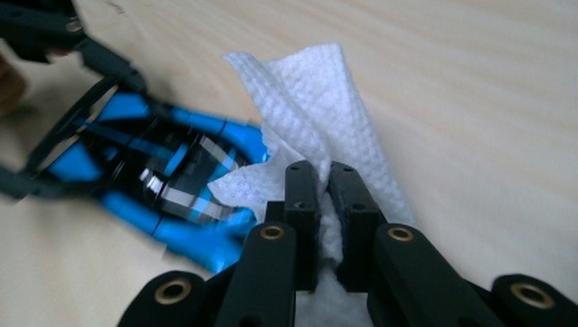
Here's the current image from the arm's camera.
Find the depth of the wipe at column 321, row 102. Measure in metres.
~0.118 m
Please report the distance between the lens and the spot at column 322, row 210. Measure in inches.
~3.4 in
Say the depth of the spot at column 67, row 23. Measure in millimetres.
~155 mm
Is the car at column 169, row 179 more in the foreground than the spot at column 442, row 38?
Yes
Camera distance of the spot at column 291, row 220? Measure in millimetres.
~72 mm
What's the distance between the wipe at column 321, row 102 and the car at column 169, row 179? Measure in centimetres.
~7.1 cm
